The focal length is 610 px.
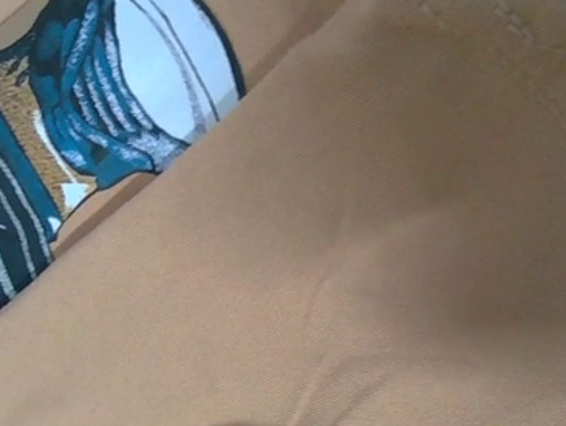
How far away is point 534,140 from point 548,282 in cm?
2.3

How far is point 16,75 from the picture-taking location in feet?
0.48

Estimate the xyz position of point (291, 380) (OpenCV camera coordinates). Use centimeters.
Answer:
(0.2, 3.7, 13.2)

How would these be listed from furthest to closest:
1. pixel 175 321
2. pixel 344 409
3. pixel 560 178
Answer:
pixel 175 321
pixel 344 409
pixel 560 178

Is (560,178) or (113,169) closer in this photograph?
(560,178)

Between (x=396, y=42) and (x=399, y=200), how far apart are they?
26mm

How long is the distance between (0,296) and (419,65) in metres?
0.14

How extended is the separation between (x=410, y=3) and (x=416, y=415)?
0.07 m

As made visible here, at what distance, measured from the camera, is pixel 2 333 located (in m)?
0.18

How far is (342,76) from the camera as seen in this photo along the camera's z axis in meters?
0.11

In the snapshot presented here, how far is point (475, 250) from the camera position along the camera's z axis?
0.333ft

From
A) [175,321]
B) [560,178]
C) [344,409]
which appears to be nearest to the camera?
[560,178]

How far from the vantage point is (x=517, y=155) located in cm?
9.6

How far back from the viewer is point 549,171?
0.09 m

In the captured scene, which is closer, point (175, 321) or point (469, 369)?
point (469, 369)

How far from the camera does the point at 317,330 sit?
0.12 meters

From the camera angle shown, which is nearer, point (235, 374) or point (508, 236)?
point (508, 236)

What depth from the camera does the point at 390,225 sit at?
0.11 meters

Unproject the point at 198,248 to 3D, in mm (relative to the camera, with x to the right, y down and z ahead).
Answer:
(-19, 8, 133)

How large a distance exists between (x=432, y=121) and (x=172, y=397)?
9.7 centimetres

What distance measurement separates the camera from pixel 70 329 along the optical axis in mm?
163

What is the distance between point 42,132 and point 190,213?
0.04 m

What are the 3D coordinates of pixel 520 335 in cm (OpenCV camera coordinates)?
(4.0, 2.1, 10.1)
